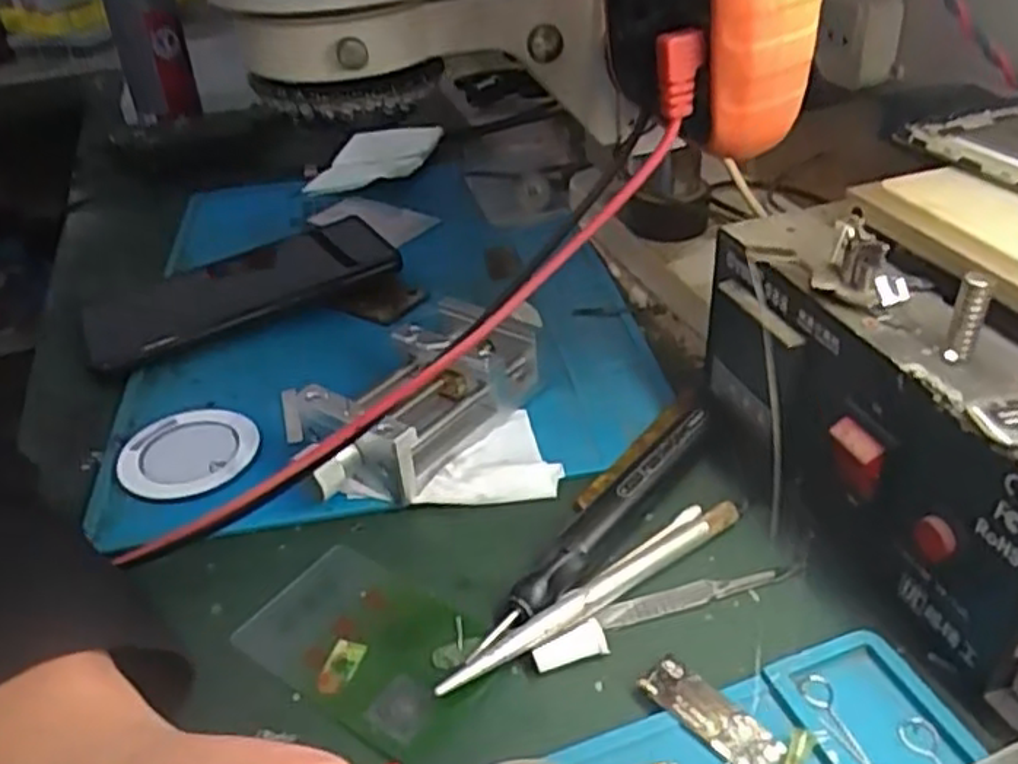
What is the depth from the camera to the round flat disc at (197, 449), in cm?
36.2
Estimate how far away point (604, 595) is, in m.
0.285
